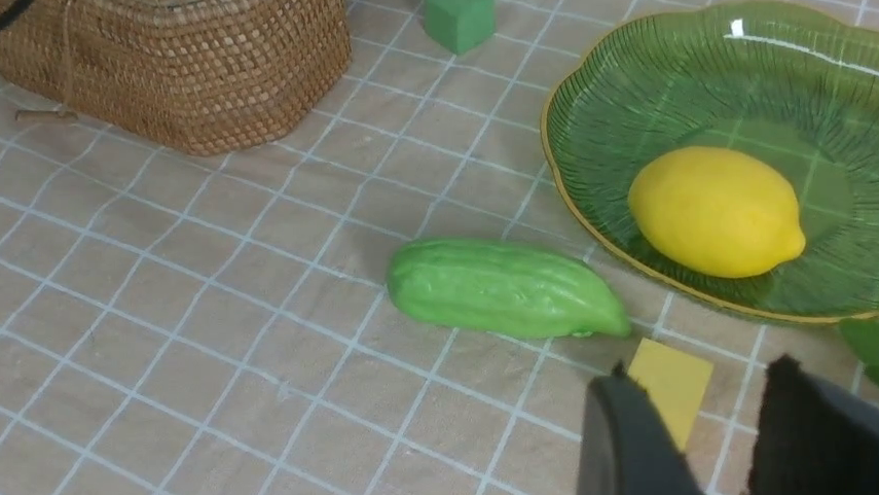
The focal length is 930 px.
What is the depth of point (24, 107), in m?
0.69
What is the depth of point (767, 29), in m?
0.60
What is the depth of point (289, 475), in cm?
47.5
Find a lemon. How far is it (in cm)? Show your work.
Position in the image: (711, 201)
Opposite edges: (717, 147), (717, 276)
Size in pixels = 276 - 147 = 129 px
Actual size: about 6.9 cm
Distance from the camera = focal length * actual size / size in pixels = 930 * 6.9 / 129 = 49.7 cm
